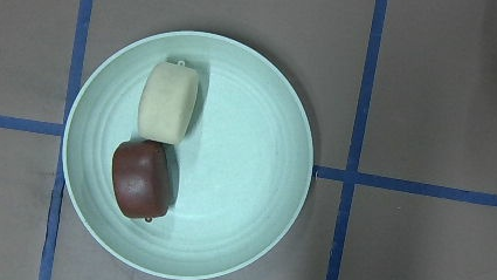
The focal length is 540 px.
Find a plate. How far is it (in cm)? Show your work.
Pixel: (241, 165)
Edge pixels: (99, 67), (275, 242)
Apparent size = sqrt((275 - 99)^2 + (242 - 67)^2) = 248 px
Real size ≈ 20.1 cm
Depth = focal length * real size / apparent size = 540 * 20.1 / 248 = 43.8 cm
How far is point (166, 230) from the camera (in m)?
0.464
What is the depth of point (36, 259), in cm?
46.6
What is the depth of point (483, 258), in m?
0.471
